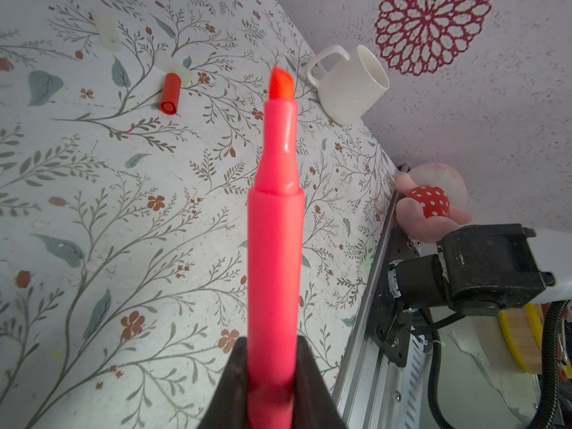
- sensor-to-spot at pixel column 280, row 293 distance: 6.4 centimeters
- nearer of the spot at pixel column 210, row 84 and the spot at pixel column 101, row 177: the spot at pixel column 101, row 177
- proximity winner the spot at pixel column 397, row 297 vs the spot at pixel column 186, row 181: the spot at pixel column 186, row 181
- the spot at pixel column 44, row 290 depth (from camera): 14.0 centimeters
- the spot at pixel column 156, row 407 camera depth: 15.6 centimeters
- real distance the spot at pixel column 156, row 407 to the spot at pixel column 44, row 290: 9.9 centimeters
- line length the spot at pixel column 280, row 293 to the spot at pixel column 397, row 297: 33.5 centimeters
